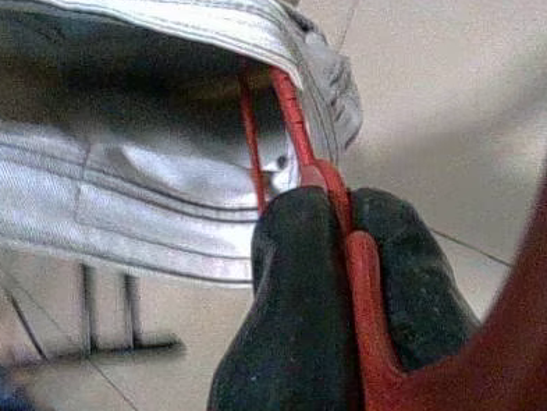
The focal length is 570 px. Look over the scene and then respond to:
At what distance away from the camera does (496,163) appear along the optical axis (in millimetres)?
651

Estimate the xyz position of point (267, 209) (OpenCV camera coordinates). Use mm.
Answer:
(-1, 1, 87)

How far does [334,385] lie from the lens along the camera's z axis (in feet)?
0.195

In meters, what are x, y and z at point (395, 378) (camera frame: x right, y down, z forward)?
(0.013, 0.019, 0.061)

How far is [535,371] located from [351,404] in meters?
0.019

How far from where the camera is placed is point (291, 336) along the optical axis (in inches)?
2.42

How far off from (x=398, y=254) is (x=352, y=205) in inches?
0.72

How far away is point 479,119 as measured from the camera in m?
0.668

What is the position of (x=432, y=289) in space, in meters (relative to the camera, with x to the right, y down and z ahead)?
(0.019, 0.010, 0.066)

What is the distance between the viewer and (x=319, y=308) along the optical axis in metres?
0.064

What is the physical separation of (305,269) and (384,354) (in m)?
0.014

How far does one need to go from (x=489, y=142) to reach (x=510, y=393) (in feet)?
2.138

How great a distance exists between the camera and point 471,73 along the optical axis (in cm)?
67.9

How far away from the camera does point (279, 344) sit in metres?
0.061

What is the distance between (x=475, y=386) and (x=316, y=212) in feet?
0.108

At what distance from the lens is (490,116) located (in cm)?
65.9

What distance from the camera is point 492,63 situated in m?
0.664
